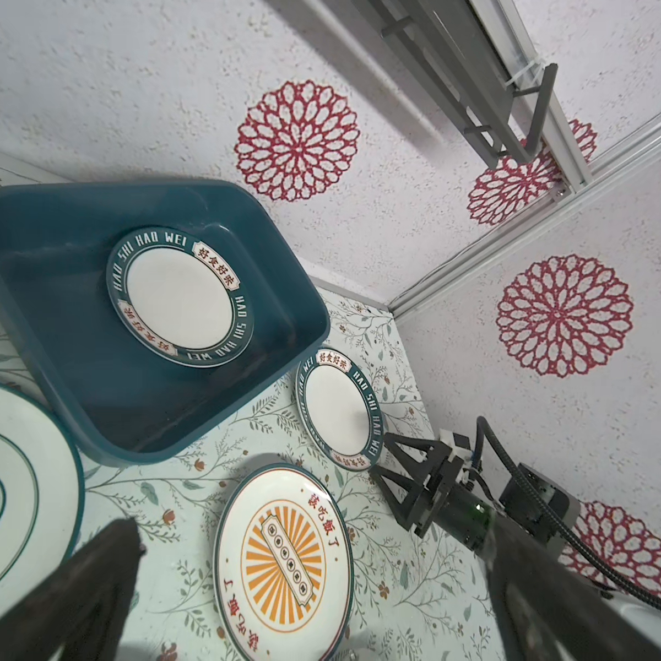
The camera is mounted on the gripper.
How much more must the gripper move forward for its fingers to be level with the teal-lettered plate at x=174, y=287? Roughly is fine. 36 cm in the pointing direction.
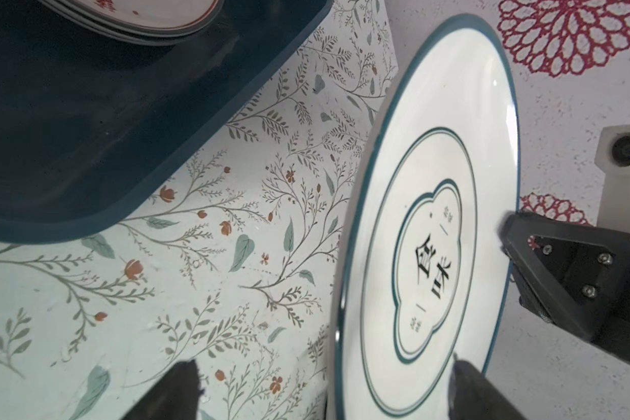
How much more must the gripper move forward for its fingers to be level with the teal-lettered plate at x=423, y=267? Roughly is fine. 6 cm in the pointing direction.
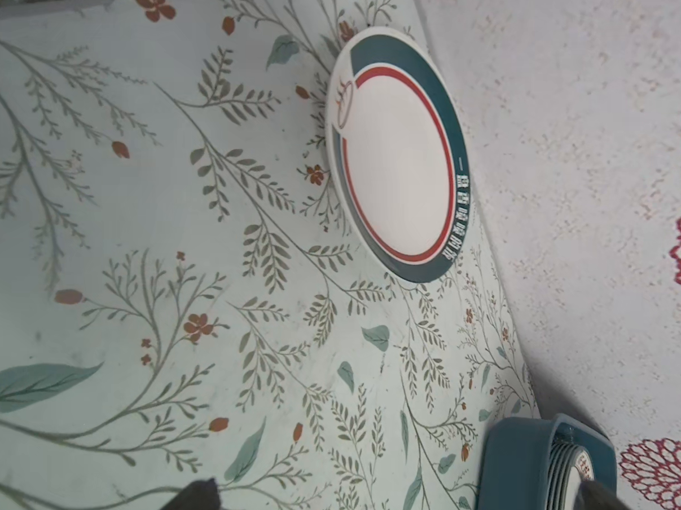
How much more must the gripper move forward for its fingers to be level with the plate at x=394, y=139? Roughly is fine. 26 cm in the pointing direction.
